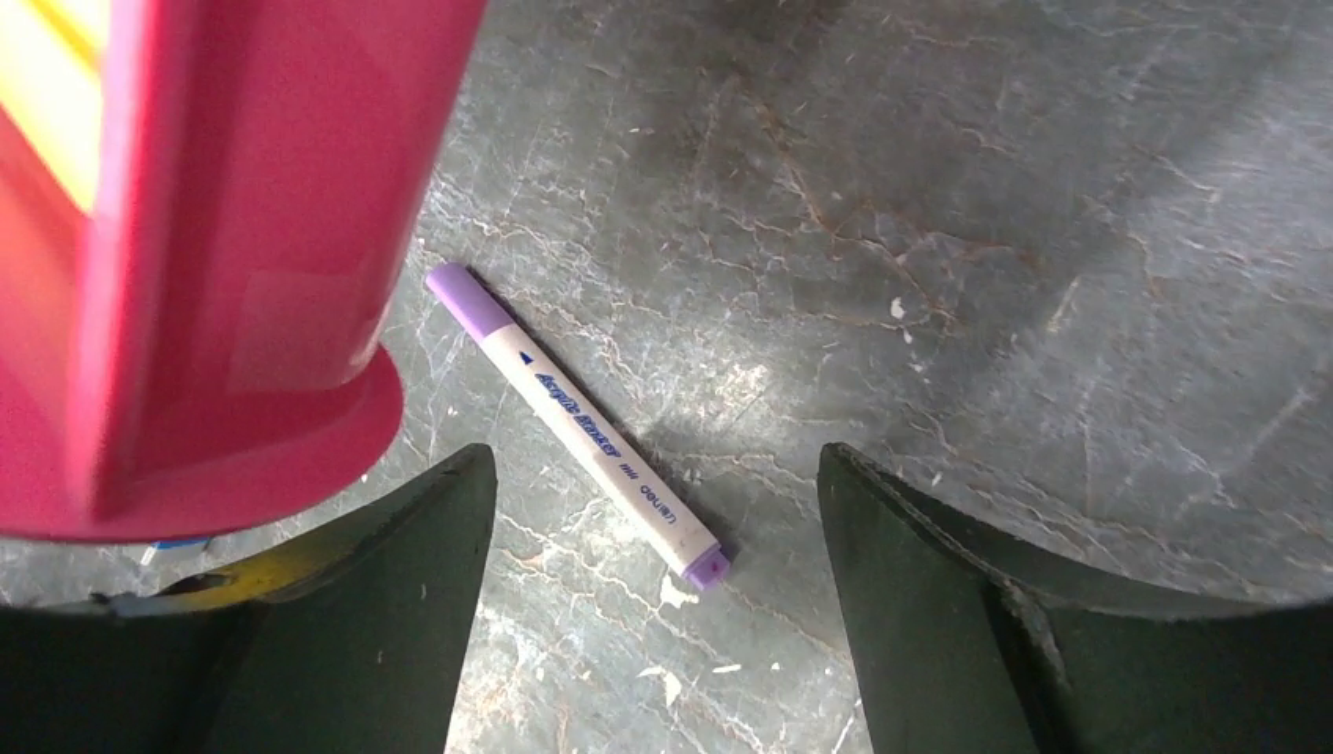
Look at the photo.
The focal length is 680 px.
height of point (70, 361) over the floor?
139 millimeters.

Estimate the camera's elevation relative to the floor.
164 millimeters.

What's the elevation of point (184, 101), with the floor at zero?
139 millimeters.

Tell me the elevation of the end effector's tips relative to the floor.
30 millimeters.

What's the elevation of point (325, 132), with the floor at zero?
130 millimeters.

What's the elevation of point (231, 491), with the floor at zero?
128 millimeters.

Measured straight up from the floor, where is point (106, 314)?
139 millimeters.

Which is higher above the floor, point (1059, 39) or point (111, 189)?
Point (111, 189).

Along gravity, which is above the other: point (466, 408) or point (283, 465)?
Point (283, 465).

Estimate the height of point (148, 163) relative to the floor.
139 millimeters.

